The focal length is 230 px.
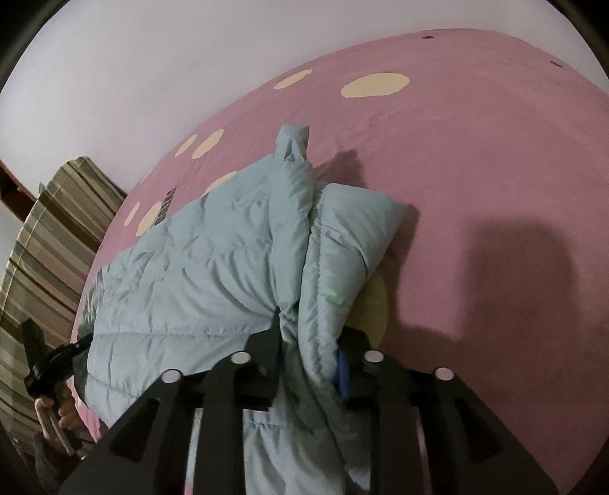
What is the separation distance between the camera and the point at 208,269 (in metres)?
0.167

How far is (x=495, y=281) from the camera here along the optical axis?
91 mm

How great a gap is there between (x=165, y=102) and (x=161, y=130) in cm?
12.6

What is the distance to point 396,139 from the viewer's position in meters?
0.177

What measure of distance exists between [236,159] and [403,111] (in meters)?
0.236

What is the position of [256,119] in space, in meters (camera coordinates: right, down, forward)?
(-0.101, -0.258, 0.381)

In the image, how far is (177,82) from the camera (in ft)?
1.749

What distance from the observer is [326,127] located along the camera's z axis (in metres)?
0.239

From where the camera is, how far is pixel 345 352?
7.7 cm

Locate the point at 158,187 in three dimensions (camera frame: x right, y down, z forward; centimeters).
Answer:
(-40.2, -17.9, 50.7)

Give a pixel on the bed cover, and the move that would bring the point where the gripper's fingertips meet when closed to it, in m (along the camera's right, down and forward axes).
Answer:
(495, 190), offset (0.121, -0.079, -0.018)

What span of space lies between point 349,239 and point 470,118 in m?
0.183

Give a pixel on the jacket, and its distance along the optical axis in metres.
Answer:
(213, 274), 0.161 metres

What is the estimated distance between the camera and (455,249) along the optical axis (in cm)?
11.0

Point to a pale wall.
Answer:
(152, 57)

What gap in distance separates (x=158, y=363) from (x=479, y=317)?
223 millimetres

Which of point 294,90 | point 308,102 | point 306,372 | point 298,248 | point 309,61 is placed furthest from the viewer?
point 309,61

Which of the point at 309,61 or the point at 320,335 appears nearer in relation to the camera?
the point at 320,335

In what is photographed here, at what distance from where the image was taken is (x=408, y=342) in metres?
0.100

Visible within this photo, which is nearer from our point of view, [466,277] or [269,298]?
[466,277]
